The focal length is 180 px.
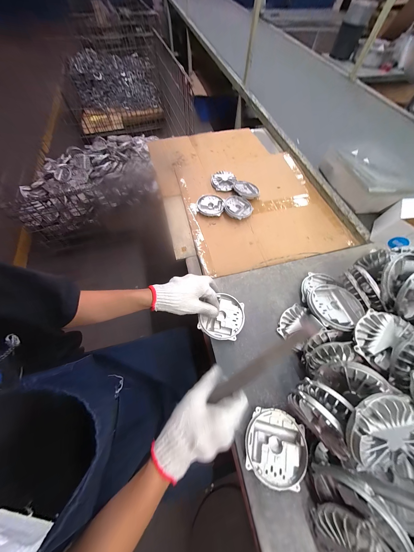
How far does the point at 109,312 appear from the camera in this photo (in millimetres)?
356

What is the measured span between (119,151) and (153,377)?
1542 millimetres

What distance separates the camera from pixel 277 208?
28.93 inches

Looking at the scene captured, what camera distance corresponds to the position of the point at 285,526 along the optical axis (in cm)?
29.8

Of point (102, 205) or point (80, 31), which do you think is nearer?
point (102, 205)

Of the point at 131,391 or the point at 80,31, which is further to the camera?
the point at 80,31

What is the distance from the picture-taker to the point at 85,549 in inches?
9.48

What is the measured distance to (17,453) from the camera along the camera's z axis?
261mm

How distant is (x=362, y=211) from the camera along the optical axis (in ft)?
2.365

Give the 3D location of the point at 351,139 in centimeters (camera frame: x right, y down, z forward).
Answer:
(115.1, -109.1, 142.7)

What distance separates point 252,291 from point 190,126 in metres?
1.185

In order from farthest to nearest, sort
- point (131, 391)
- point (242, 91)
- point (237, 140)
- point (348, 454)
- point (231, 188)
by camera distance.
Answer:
1. point (242, 91)
2. point (237, 140)
3. point (231, 188)
4. point (131, 391)
5. point (348, 454)

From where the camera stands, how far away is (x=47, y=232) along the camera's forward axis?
132.9cm

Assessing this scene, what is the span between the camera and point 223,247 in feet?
2.096

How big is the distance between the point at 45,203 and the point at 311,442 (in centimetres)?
176.0

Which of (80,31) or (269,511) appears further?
(80,31)

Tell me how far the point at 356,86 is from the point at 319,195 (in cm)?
147.2

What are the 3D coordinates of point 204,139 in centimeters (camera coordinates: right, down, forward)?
(-1.5, -71.8, 94.2)

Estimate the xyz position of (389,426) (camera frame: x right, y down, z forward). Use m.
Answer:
(0.246, 0.203, 0.242)

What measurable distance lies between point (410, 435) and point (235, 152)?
42.70 inches

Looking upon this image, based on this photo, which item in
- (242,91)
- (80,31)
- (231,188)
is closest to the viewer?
(231,188)

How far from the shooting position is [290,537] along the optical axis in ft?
0.962

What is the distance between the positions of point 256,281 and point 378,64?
2.271m
